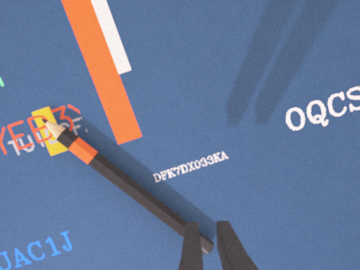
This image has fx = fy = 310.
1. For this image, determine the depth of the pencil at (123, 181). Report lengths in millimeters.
150
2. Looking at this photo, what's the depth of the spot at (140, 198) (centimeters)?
15.3
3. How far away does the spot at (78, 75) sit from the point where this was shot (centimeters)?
14.7
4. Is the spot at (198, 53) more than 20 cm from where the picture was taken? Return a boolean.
False
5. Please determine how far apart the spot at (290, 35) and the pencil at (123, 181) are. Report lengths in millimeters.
107
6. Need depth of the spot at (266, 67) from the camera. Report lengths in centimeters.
14.9
